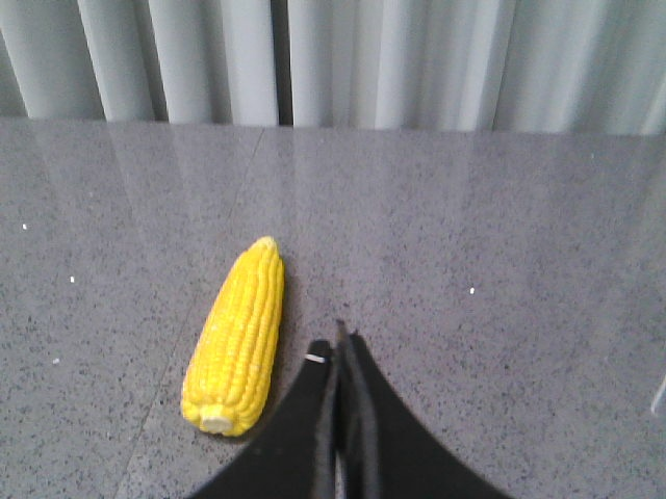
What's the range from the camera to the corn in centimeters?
Approx. 29.6 cm
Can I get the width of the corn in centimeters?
Approx. 4.9 cm
